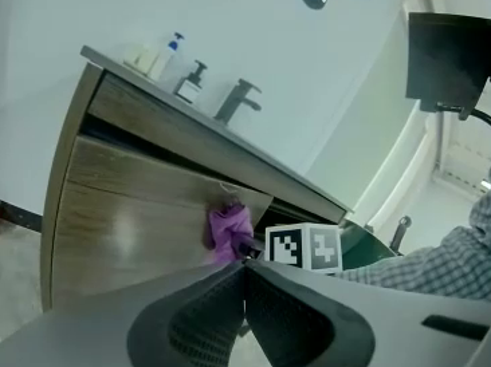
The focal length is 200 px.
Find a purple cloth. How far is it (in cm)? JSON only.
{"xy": [232, 229], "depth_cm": 37.9}
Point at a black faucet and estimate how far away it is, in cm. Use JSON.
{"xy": [235, 98], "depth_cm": 75.2}
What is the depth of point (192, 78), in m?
0.680
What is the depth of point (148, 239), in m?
0.315
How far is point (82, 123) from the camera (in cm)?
20.2
